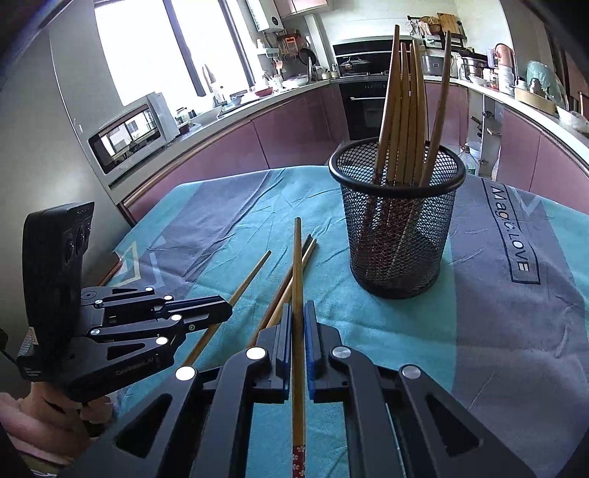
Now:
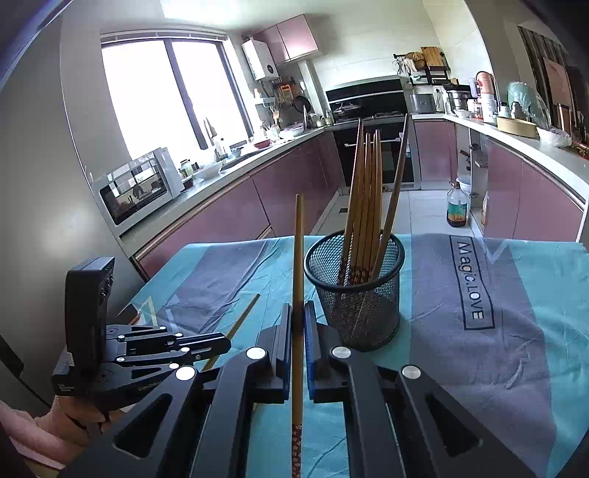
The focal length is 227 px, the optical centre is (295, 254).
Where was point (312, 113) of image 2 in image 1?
[317, 65]
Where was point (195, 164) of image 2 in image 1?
[192, 111]
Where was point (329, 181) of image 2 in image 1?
[333, 134]
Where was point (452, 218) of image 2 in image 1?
hidden
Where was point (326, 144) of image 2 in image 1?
[331, 96]
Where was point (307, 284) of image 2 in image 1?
[319, 215]
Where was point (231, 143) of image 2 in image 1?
[231, 93]
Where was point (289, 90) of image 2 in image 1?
[293, 42]
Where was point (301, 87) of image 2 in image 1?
[306, 40]
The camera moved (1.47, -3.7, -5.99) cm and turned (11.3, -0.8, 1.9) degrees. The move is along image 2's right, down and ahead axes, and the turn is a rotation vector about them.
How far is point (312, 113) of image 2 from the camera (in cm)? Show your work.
Match in image 1: (317, 65)
Lens distortion: too large to triangulate
Estimated depth ≈ 234.2 cm
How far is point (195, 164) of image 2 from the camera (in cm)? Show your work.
Match in image 1: (192, 111)
Lens distortion: too large to triangulate
Estimated depth ≈ 138.6 cm
